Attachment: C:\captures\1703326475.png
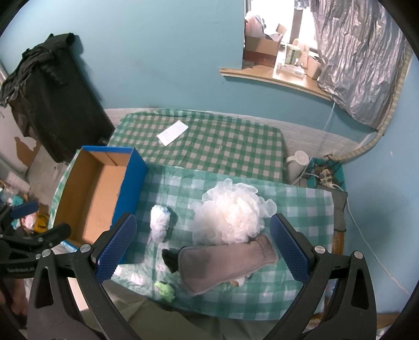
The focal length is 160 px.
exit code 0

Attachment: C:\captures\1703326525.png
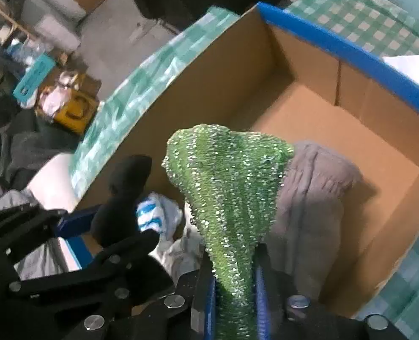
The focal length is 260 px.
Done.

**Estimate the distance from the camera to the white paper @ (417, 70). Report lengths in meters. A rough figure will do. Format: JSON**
{"value_m": 0.53}

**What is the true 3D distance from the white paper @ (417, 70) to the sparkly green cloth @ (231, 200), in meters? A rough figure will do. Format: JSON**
{"value_m": 0.78}

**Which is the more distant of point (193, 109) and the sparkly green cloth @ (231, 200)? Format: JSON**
{"value": "point (193, 109)"}

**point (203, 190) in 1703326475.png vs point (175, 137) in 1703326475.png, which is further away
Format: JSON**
{"value": "point (175, 137) in 1703326475.png"}

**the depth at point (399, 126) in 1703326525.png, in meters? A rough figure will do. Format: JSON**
{"value_m": 0.20}

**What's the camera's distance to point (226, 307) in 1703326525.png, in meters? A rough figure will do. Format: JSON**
{"value_m": 0.09}

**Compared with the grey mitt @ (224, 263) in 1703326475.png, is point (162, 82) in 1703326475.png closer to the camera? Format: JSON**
{"value": false}

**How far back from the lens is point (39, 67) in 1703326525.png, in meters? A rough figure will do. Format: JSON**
{"value_m": 1.36}

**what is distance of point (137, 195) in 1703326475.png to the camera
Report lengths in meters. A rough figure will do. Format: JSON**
{"value_m": 0.42}

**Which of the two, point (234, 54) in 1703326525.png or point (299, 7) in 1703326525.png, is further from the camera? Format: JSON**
{"value": "point (299, 7) in 1703326525.png"}

